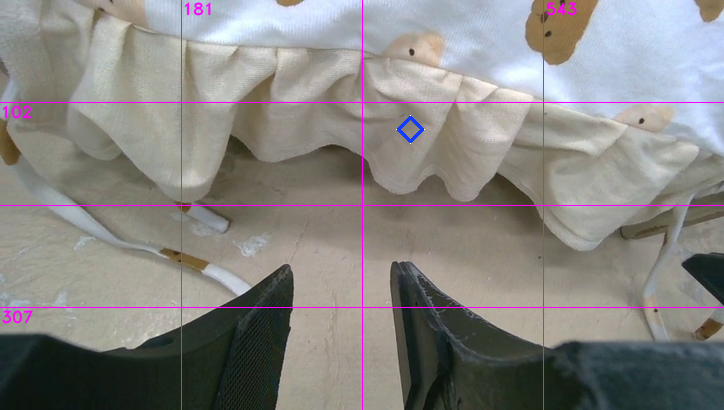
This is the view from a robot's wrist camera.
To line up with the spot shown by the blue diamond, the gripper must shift right.
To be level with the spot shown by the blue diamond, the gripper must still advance 3.6 inches.
